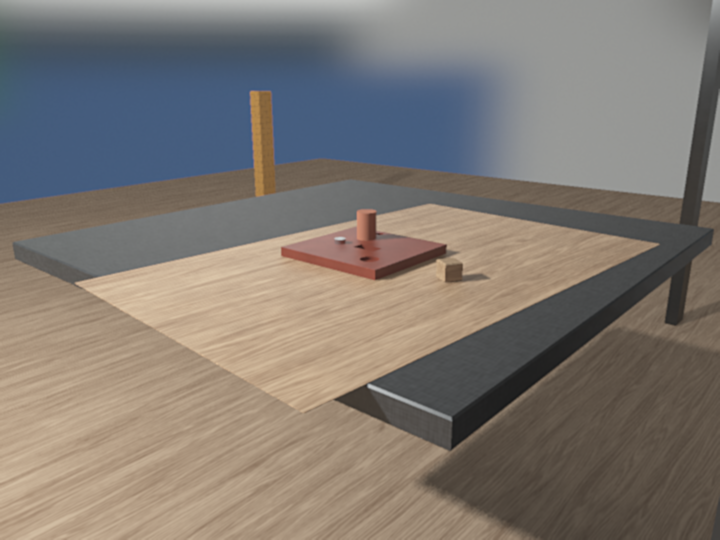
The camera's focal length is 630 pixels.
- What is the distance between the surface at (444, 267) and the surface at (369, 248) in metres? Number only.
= 0.15
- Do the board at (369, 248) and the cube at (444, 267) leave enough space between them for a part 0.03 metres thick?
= Yes.
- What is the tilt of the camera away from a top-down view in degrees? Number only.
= 73
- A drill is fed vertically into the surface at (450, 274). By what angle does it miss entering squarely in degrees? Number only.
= 90
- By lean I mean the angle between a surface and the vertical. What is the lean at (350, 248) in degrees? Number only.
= 89
